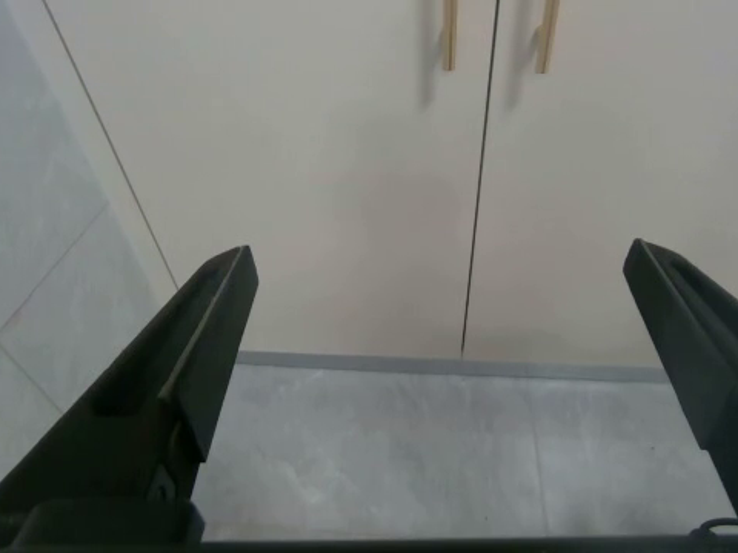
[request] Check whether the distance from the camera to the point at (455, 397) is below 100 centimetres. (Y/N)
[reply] Y.
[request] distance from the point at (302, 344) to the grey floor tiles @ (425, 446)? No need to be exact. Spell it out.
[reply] Twenty-five centimetres.
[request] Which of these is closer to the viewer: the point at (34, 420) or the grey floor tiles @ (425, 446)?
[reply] The point at (34, 420).
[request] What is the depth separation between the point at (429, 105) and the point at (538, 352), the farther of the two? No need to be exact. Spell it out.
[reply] Twenty-six centimetres.
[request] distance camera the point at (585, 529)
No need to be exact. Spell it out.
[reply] Sixty-seven centimetres.
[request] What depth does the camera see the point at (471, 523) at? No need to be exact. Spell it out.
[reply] Sixty-eight centimetres.
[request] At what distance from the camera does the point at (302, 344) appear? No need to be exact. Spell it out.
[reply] Eighty-one centimetres.
